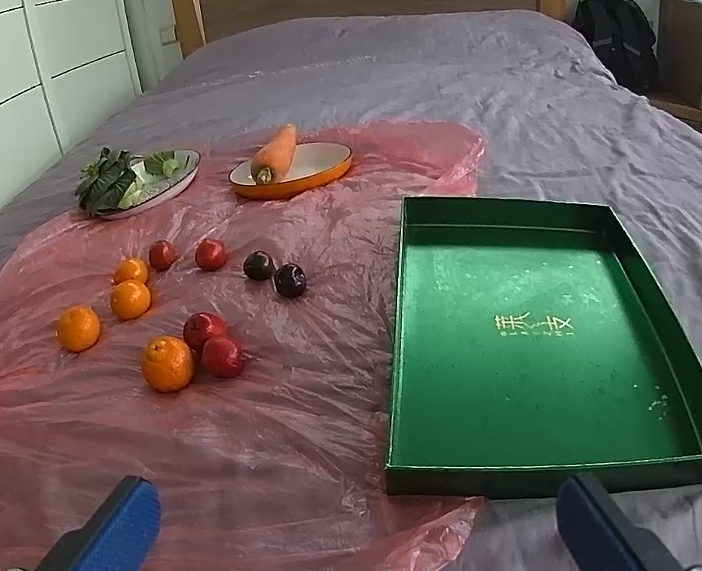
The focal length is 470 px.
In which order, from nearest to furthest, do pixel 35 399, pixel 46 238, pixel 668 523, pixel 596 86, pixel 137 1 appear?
pixel 668 523 < pixel 35 399 < pixel 46 238 < pixel 596 86 < pixel 137 1

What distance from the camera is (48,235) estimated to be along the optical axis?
564mm

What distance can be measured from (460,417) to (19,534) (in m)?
0.324

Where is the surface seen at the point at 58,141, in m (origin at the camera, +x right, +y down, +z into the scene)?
(-1.014, -0.532, 1.368)

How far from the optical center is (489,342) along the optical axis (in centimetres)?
33.8

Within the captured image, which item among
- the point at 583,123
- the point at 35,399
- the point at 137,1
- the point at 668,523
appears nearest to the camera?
the point at 668,523

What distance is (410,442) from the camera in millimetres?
277

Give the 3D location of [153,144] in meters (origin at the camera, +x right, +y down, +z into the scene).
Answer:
(-0.388, -0.289, 0.851)

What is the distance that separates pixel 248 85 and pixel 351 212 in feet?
2.764

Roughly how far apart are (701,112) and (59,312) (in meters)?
1.940

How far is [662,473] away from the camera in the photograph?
21.3cm

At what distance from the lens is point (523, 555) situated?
204 millimetres

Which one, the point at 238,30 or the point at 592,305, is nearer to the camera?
the point at 592,305

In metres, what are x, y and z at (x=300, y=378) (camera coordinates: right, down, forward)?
(-0.036, 0.065, 0.326)

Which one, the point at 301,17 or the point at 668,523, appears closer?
the point at 668,523

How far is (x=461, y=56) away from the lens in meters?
1.210

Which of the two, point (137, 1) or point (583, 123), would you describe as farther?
point (137, 1)

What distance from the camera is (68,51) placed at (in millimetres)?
1358

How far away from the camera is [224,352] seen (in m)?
0.342

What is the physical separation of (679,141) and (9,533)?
1.043 m

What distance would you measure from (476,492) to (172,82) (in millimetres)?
1551

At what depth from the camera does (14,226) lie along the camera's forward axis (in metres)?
0.673

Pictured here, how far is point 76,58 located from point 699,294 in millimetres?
1927
